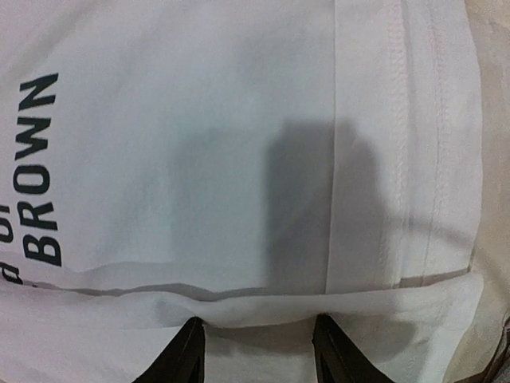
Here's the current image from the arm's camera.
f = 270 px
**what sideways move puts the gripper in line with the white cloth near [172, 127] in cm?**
2.9 cm left

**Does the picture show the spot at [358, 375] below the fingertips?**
yes

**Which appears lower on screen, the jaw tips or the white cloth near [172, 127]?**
the jaw tips

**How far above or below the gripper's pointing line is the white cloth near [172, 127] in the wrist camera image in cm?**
7.0 cm up

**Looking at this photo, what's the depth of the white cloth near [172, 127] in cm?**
8.7 cm

